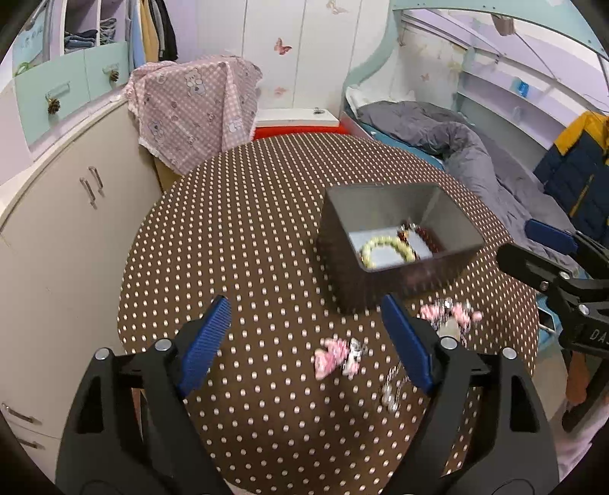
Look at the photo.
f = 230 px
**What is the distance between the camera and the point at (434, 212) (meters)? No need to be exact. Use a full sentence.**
From the viewpoint of this photo, the point at (434, 212) is 0.25 m away.

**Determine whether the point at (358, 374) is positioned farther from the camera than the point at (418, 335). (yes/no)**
yes

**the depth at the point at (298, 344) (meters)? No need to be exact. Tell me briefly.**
The point at (298, 344) is at a depth of 0.17 m.

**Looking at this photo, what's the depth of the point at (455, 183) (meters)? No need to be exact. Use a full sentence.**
From the look of it, the point at (455, 183) is 0.39 m from the camera.

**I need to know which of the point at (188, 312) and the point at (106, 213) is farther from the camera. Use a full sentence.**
Of the point at (188, 312) and the point at (106, 213), the one with the larger depth is the point at (106, 213).

